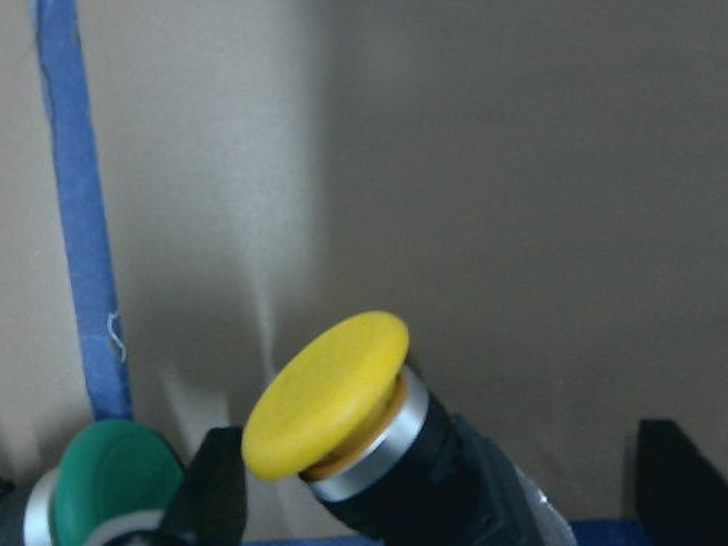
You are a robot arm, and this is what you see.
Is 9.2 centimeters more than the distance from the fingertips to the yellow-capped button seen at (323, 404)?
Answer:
Yes.
